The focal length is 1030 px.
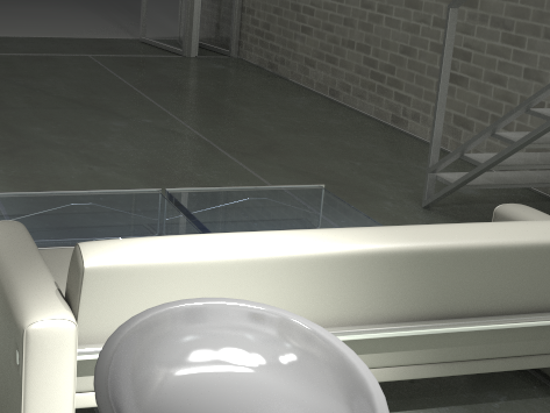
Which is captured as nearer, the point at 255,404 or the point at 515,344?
the point at 255,404

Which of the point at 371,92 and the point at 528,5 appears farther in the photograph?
the point at 371,92

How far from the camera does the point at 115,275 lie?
2640 mm

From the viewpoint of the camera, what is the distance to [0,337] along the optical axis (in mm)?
2868

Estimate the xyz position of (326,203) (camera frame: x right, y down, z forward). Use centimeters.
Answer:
(23, -2, 485)

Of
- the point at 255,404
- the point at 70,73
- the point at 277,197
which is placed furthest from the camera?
the point at 70,73

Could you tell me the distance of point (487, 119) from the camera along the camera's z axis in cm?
687

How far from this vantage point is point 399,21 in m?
7.82

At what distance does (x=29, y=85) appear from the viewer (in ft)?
27.5

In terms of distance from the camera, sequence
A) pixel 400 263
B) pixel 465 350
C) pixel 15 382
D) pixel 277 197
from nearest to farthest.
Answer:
pixel 15 382, pixel 400 263, pixel 465 350, pixel 277 197

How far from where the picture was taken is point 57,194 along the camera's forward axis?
4584mm

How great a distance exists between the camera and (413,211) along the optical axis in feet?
19.0

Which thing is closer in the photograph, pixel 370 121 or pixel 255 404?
pixel 255 404

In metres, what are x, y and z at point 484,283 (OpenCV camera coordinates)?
(0.61, 0.22, 3.15)

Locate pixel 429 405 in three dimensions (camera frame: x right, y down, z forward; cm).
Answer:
(51, 66, 356)

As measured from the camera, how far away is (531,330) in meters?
3.36

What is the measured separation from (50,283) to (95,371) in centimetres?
129

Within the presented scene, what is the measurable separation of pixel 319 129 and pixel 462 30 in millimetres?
1251

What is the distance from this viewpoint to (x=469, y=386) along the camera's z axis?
3735 millimetres

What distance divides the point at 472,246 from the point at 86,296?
1.13 m

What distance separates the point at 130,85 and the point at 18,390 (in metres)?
6.30

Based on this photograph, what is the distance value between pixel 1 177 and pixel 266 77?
441cm

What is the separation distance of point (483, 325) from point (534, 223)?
1.11ft
